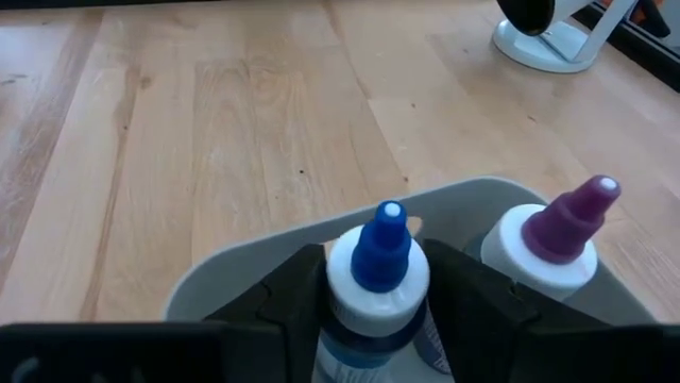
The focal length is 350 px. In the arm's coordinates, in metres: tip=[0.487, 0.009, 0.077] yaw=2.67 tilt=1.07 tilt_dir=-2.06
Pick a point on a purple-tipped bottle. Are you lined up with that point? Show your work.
Purple-tipped bottle: pixel (558, 239)
Going straight down, the gripper lands at: (359, 340)
Gap right in the image ~ 0.044 m
Gap up in the image ~ -0.009 m (measured parallel to the ground, though from here the point appears above the landing spot)
Image right, in the arm's axes = (cos(yaw), sin(yaw)) = (cos(2.67), sin(2.67)) = (-0.891, 0.454)
Image up, in the arm's axes = (-sin(yaw), cos(yaw)) = (-0.454, -0.891)
Move = gap right * image right + gap up * image up = 0.044 * (-0.891, 0.454) + (-0.009) * (-0.454, -0.891) = (-0.035, 0.028) m
Goal = tip + move = (0.487, 0.009) + (-0.035, 0.028) = (0.452, 0.037) m
Length of the move = sqrt((-0.035)**2 + 0.028**2) = 0.045 m
Lined up (within 0.02 m)? 0.045 >= 0.02, so no
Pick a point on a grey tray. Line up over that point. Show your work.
Grey tray: pixel (230, 270)
Going straight down, the gripper lands at: (359, 340)
Gap right in the image ~ -0.046 m
Gap up in the image ~ -0.003 m
Image right, in the arm's axes = (cos(yaw), sin(yaw)) = (cos(2.67), sin(2.67)) = (-0.891, 0.454)
Image up, in the arm's axes = (-sin(yaw), cos(yaw)) = (-0.454, -0.891)
Move = gap right * image right + gap up * image up = -0.046 * (-0.891, 0.454) + (-0.003) * (-0.454, -0.891) = (0.042, -0.018) m
Goal = tip + move = (0.487, 0.009) + (0.042, -0.018) = (0.529, -0.009) m
Length of the move = sqrt(0.042**2 + (-0.018)**2) = 0.046 m
Lined up before moving (within 0.02 m)? 0.046 >= 0.02, so no
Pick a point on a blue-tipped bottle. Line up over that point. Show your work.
Blue-tipped bottle: pixel (379, 265)
Going straight down, the gripper lands at: (359, 340)
Gap right in the image ~ -0.002 m
Gap up in the image ~ -0.017 m (measured parallel to the ground, though from here the point appears above the landing spot)
Image right, in the arm's axes = (cos(yaw), sin(yaw)) = (cos(2.67), sin(2.67)) = (-0.891, 0.454)
Image up, in the arm's axes = (-sin(yaw), cos(yaw)) = (-0.454, -0.891)
Move = gap right * image right + gap up * image up = -0.002 * (-0.891, 0.454) + (-0.017) * (-0.454, -0.891) = (0.010, 0.014) m
Goal = tip + move = (0.487, 0.009) + (0.010, 0.014) = (0.497, 0.023) m
Length of the move = sqrt(0.010**2 + 0.014**2) = 0.017 m
Lined up before moving (within 0.02 m)? 0.017 < 0.02, so yes
